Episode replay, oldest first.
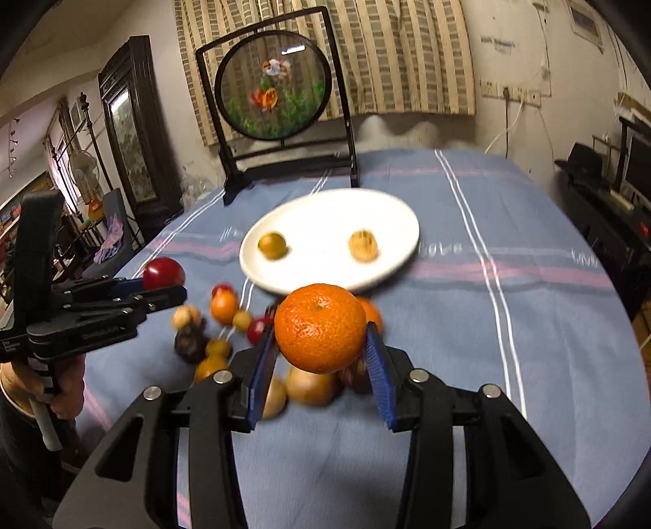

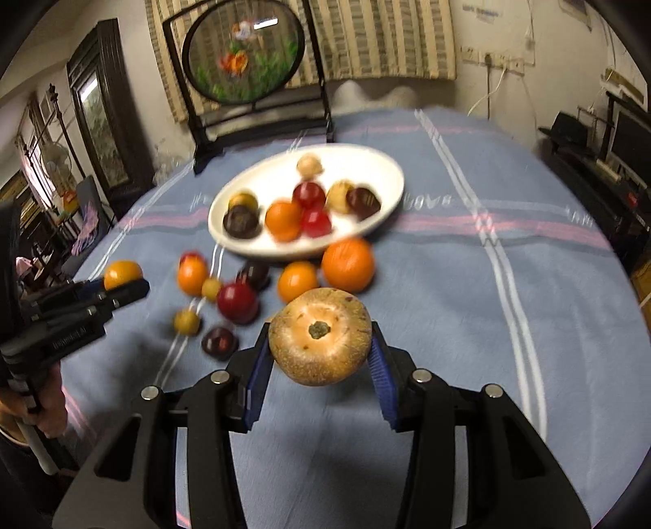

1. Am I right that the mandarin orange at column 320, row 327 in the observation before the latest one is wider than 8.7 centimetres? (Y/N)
N
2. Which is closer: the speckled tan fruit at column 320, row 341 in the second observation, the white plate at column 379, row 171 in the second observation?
The speckled tan fruit
